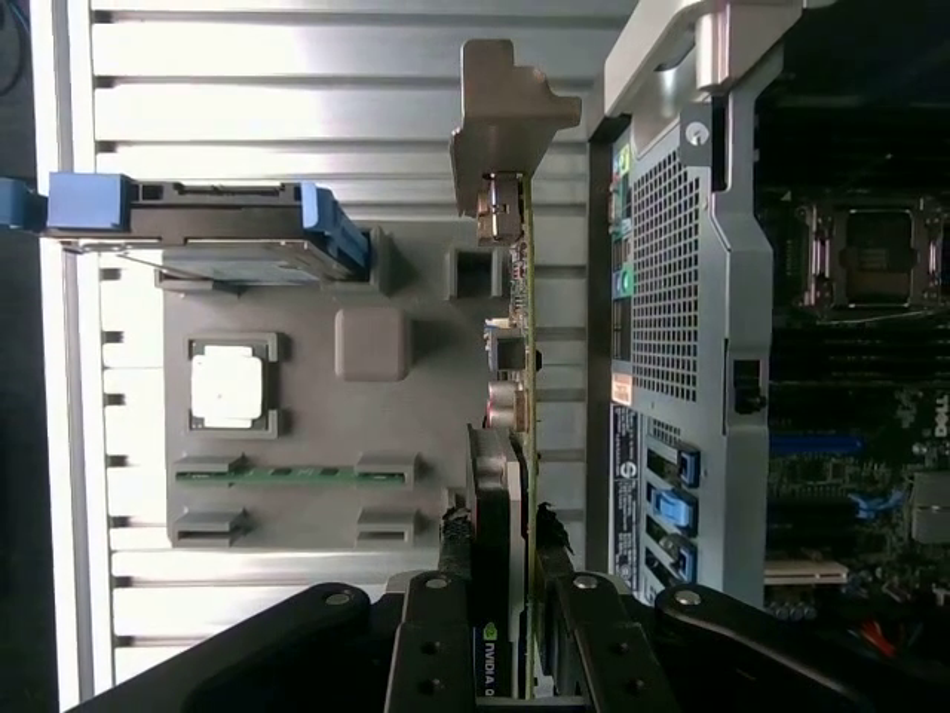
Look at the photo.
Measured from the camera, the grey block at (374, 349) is 231 mm away.
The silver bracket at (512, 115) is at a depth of 121 mm.
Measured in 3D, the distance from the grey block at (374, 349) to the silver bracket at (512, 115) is 129 mm.
